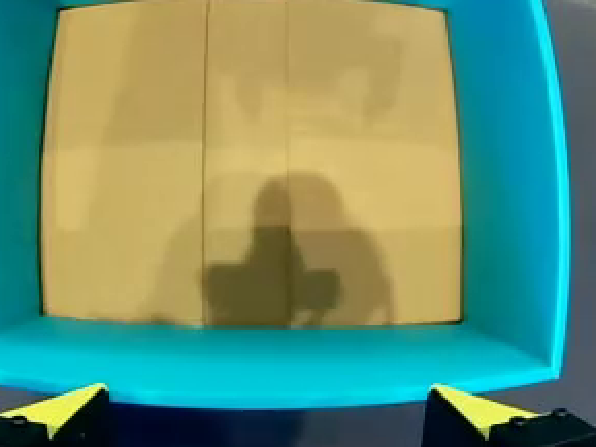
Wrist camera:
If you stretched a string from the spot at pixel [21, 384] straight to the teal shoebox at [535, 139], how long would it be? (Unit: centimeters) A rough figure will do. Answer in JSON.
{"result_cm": 33}

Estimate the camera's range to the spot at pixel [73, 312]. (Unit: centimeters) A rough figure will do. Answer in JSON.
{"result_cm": 33}

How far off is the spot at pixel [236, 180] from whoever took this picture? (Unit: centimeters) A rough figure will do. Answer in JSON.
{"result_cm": 34}

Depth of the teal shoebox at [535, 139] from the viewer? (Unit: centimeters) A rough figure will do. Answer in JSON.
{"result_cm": 23}

